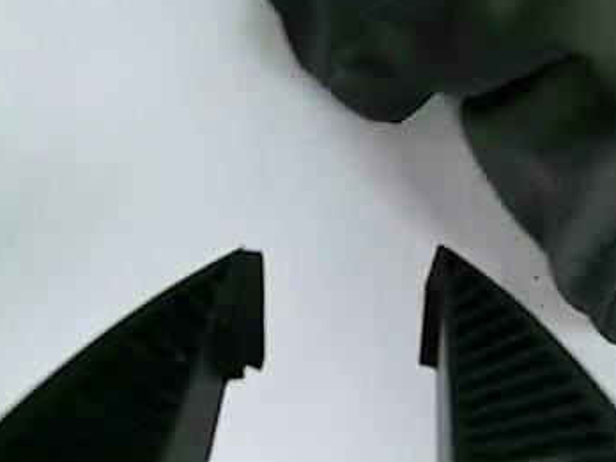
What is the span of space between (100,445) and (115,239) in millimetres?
192

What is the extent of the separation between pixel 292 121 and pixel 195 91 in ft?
0.120

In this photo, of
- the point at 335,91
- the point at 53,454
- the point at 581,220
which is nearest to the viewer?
the point at 53,454

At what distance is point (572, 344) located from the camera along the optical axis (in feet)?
0.795

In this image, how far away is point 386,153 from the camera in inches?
10.00

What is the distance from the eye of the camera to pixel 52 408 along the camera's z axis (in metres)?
0.097

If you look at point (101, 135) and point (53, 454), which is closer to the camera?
point (53, 454)

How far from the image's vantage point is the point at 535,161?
18.8 centimetres

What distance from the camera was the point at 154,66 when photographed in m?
0.274

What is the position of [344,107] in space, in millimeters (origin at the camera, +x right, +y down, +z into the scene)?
(12, -40, 257)

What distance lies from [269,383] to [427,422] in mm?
52

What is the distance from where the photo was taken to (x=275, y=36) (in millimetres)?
262

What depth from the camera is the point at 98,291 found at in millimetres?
281

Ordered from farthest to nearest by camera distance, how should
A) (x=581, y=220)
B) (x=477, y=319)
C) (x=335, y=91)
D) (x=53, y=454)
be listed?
(x=335, y=91) > (x=581, y=220) > (x=477, y=319) > (x=53, y=454)

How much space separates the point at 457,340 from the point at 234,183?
166 millimetres

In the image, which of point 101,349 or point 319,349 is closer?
point 101,349

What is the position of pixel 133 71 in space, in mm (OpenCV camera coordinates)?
(-61, -56, 276)

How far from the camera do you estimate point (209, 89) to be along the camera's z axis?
0.883ft

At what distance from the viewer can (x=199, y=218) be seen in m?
0.271

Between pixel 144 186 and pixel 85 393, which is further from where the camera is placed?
pixel 144 186

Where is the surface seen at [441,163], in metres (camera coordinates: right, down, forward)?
(0.042, -0.021, 0.250)

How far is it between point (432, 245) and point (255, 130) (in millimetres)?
69

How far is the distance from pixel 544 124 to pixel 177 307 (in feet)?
0.334
